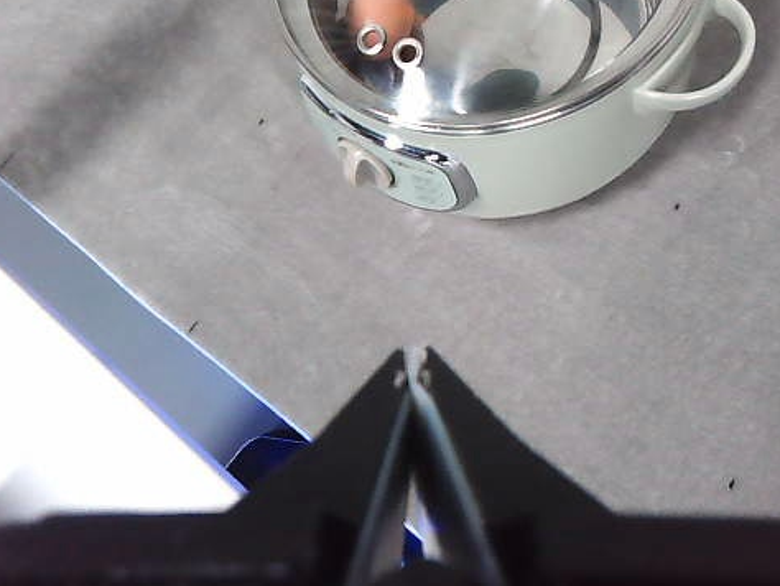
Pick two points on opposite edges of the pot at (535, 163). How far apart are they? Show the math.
Real size ~ 24.7 cm
Edge pixels: (283, 26), (754, 26)
Size in pixels = 754 - 283 = 471 px
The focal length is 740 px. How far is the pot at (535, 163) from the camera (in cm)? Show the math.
Depth = focal length * real size / size in pixels = 740 * 24.7 / 471 = 38.8 cm
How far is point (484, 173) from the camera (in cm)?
40.2
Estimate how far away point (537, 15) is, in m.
0.506
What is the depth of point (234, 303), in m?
0.507
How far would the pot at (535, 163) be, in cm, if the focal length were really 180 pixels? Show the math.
Depth = focal length * real size / size in pixels = 180 * 24.7 / 471 = 9.4 cm
